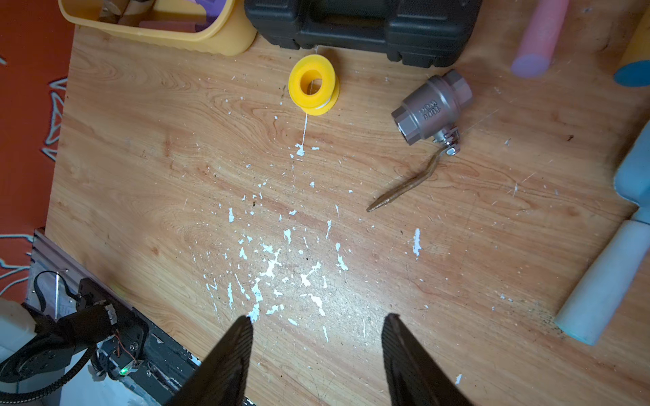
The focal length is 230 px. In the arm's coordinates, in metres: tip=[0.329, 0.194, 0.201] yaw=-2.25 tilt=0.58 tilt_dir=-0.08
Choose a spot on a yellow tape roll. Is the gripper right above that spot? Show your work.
Yellow tape roll: pixel (312, 68)
Spot straight below the gripper: (373, 245)
Offset right in the image ≈ -0.066 m
Offset up in the image ≈ 0.193 m
Image right, in the arm's axes = (cos(yaw), sin(yaw)) = (cos(-2.25), sin(-2.25)) = (-0.628, -0.778)
Image up, in the arm's axes = (-sin(yaw), cos(yaw)) = (0.778, -0.628)
Move = offset right × image right + offset up × image up = -0.066 × (-0.628, -0.778) + 0.193 × (0.778, -0.628) = (0.192, -0.070) m
Goal = tip + move = (0.329, 0.194) + (0.192, -0.070) = (0.521, 0.124) m
Length of the move = √(0.192² + (-0.070)²) = 0.204 m
Lined up (within 0.02 m)? 0.204 ≥ 0.02, so no
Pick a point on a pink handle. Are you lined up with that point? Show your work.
Pink handle: pixel (531, 62)
Spot straight below the gripper: (373, 245)
Offset right in the image ≈ 0.133 m
Offset up in the image ≈ 0.156 m
Image right, in the arm's axes = (cos(yaw), sin(yaw)) = (cos(-2.25), sin(-2.25)) = (-0.628, -0.778)
Image up, in the arm's axes = (-sin(yaw), cos(yaw)) = (0.778, -0.628)
Move = offset right × image right + offset up × image up = 0.133 × (-0.628, -0.778) + 0.156 × (0.778, -0.628) = (0.038, -0.201) m
Goal = tip + move = (0.329, 0.194) + (0.038, -0.201) = (0.367, -0.007) m
Length of the move = √(0.038² + (-0.201)²) = 0.205 m
Lined up (within 0.02 m)? 0.205 ≥ 0.02, so no
